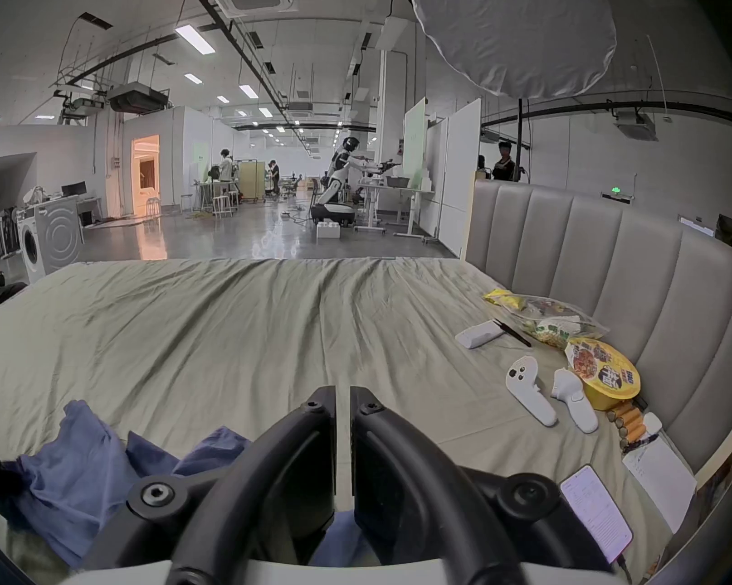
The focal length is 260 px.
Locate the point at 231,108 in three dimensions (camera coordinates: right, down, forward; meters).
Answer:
(-3.797, -5.342, 5.462)

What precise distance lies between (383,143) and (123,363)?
598.5 cm

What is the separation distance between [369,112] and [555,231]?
7.35 meters

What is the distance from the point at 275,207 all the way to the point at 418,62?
198.47 inches

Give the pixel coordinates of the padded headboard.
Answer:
(615,252)

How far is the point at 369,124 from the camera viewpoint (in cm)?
624.9

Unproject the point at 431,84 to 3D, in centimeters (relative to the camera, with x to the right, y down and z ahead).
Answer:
(182.1, -532.0, 511.4)

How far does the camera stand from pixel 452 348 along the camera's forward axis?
0.49 metres

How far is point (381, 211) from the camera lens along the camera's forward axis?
5.33m

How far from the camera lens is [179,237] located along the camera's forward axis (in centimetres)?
336.1

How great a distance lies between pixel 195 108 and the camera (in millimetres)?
5000

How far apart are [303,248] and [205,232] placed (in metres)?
2.10

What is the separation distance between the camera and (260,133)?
5848mm

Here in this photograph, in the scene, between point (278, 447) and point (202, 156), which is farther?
point (202, 156)

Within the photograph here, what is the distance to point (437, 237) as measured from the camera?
11.407 ft

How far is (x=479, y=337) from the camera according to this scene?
1.665 feet

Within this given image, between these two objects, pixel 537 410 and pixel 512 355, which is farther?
pixel 512 355

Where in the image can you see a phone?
(597, 510)

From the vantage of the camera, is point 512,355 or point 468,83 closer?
point 512,355
